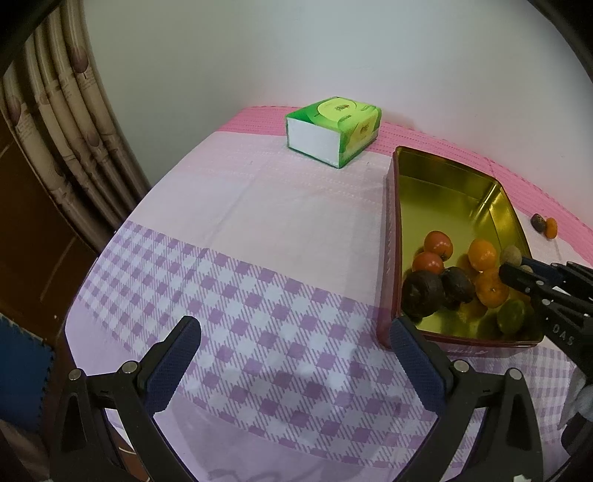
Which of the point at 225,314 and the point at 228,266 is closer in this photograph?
the point at 225,314

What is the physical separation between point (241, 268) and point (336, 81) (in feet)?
1.36

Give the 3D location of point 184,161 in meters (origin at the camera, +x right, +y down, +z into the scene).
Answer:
(-0.192, -0.156, 0.342)

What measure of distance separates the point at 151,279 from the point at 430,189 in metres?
0.37

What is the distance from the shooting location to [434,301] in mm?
154

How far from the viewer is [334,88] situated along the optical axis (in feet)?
1.26

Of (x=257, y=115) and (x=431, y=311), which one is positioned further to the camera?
(x=257, y=115)

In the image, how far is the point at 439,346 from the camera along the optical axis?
0.437 feet

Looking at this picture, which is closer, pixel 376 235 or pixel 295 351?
pixel 295 351

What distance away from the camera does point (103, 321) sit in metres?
0.18

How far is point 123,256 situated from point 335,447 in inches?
12.18

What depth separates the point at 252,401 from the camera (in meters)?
0.15

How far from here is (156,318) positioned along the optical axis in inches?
7.47

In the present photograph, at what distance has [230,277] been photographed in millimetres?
212

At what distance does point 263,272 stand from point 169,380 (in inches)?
5.85

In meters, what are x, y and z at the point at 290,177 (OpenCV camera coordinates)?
(-0.007, -0.096, 0.292)

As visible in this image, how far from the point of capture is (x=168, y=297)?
0.20m
